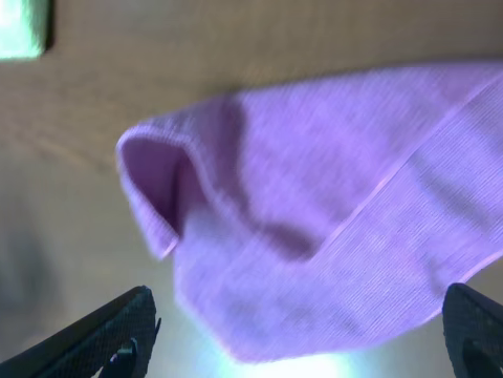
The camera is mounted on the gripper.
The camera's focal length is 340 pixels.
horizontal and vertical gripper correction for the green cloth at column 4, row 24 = 11.8 inches left, 3.1 inches up
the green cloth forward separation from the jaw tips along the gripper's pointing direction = 12.2 inches
